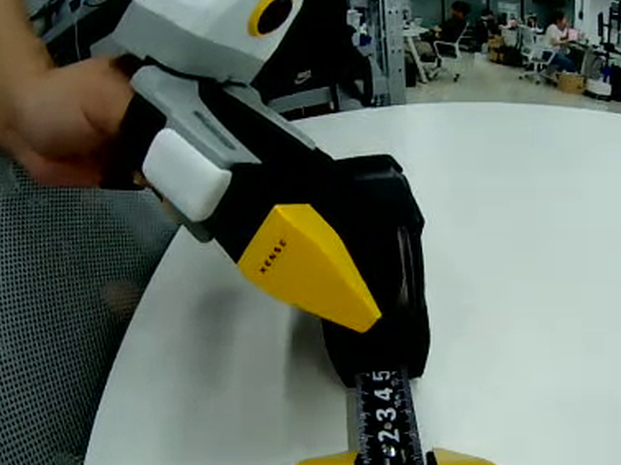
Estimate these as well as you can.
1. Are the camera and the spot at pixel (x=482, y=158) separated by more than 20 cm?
Yes
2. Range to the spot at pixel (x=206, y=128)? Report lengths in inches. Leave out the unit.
4.8
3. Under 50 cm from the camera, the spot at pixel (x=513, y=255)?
Yes
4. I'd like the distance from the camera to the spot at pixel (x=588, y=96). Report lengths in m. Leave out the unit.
3.027
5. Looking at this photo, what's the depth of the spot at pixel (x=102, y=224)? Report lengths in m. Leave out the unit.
0.260
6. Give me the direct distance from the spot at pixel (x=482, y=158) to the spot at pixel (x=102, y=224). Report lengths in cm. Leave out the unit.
36.4
